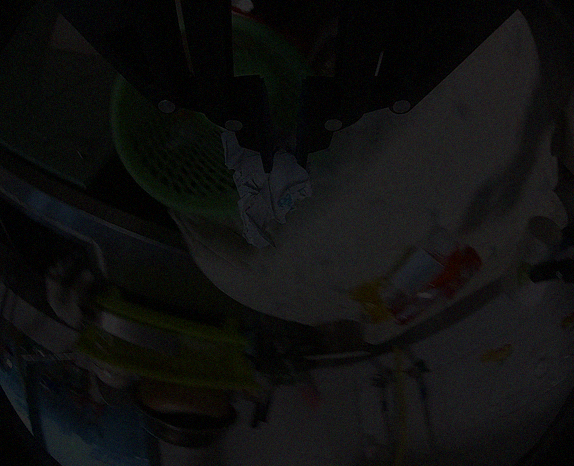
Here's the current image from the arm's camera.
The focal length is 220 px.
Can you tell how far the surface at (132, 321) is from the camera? 12.9 inches
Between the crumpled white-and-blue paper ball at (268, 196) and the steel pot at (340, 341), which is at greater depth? the steel pot
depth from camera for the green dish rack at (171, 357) 13.5 inches
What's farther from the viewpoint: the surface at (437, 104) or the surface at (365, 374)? the surface at (365, 374)
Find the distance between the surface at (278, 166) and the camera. 4.8 inches
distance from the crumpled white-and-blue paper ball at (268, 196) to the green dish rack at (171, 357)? 16.6 inches
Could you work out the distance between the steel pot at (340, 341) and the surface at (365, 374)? 11.7 inches
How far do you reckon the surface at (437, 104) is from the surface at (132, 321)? 22.8 inches
